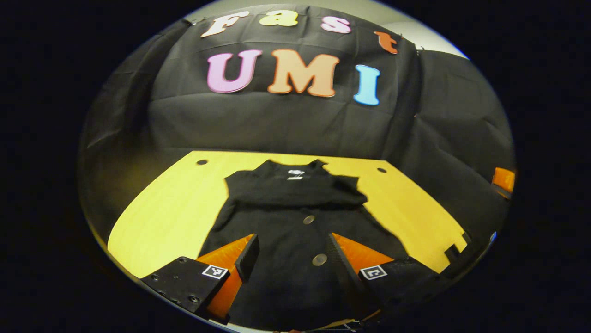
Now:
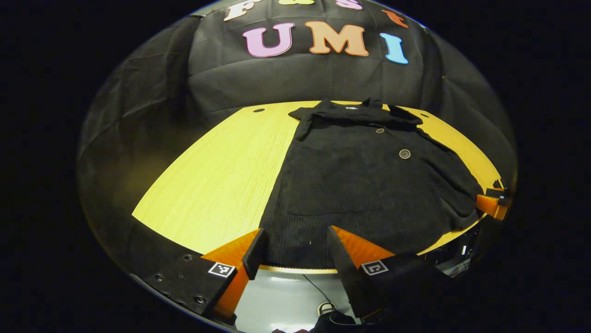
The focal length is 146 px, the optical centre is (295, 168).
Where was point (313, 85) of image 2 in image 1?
[265, 133]
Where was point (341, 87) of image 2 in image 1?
[295, 136]
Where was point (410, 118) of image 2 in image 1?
[354, 195]
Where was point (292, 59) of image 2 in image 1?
[248, 99]
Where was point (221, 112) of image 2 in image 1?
[172, 151]
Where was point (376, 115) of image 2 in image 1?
[314, 191]
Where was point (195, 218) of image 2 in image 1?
out of view
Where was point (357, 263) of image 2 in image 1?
on the gripper
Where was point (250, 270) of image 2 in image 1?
on the gripper
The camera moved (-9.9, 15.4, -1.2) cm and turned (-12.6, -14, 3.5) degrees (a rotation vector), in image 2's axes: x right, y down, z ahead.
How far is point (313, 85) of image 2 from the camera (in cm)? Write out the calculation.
In image 1: (265, 133)
Lens distortion: too large to triangulate
Depth ≈ 64.7 cm
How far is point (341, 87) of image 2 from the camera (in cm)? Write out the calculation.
In image 1: (295, 136)
Lens distortion: too large to triangulate
Depth ≈ 62.8 cm
